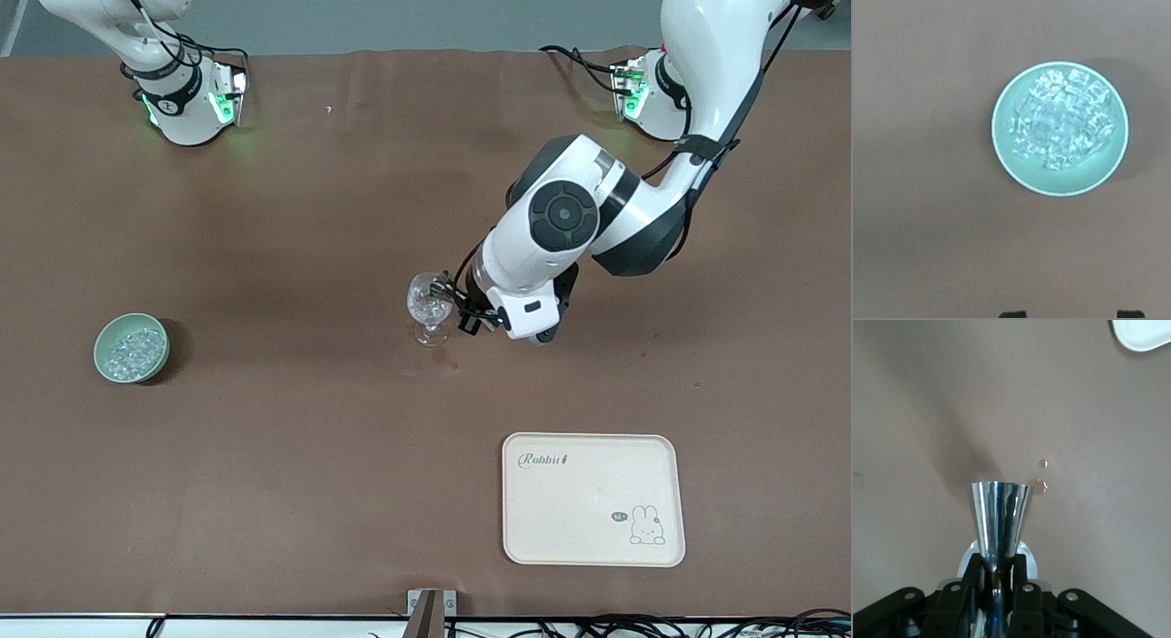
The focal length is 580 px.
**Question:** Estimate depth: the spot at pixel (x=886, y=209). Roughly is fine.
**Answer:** About 26 inches.

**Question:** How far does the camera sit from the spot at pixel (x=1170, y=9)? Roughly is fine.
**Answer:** About 22 inches.

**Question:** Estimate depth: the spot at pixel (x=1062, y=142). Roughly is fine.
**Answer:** About 23 inches.

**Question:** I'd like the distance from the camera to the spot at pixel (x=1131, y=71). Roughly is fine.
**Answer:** About 23 inches.

